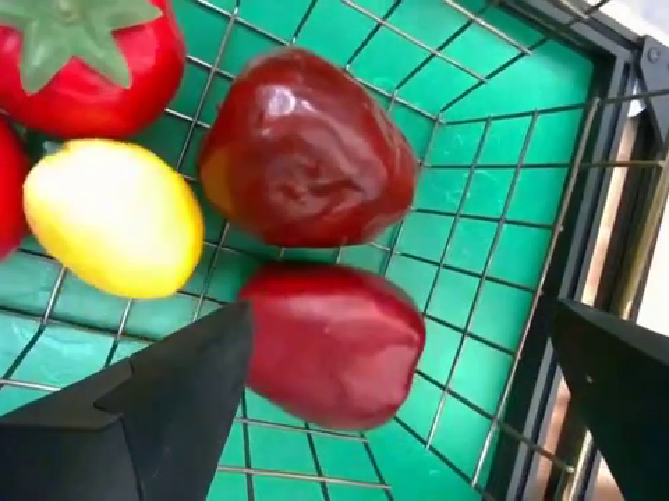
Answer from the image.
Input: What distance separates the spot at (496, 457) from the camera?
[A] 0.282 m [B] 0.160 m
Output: A
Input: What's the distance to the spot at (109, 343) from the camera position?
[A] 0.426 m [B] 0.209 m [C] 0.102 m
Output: B
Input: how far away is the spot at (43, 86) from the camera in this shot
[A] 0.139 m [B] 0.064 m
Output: A
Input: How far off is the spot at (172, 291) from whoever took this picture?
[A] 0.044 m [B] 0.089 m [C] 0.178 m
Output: C
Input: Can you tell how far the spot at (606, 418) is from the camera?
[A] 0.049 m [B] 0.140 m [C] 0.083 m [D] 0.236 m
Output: C
